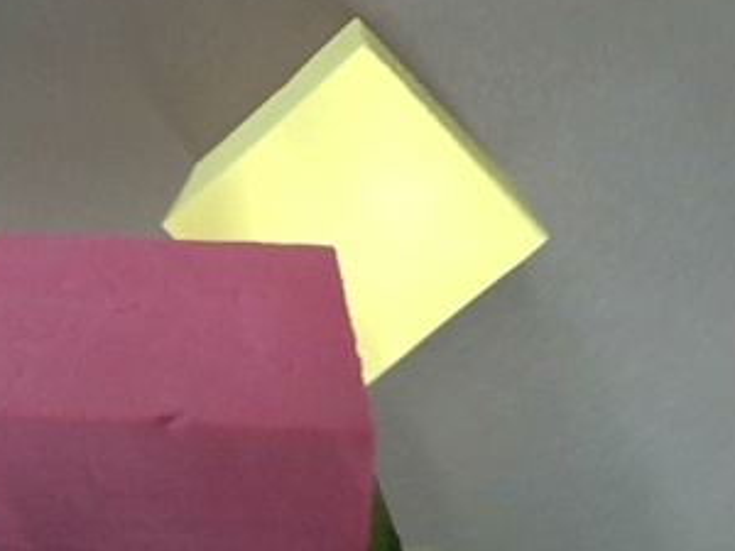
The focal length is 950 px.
- Need depth of pixel (18, 312) from the camera. (in cm)
- Close to 13.5 cm.
- Compute the norm of the vector from pixel (464, 57) to the red cube at (126, 495). (in cm)
- About 18.1 cm apart.
- In this picture, how far from the camera is the red cube at (126, 495)? (in cm)
- It's 11.3 cm away.
- Kindly provide the distance between pixel (167, 388) and pixel (18, 312). (in cm)
- 3.2 cm or so.
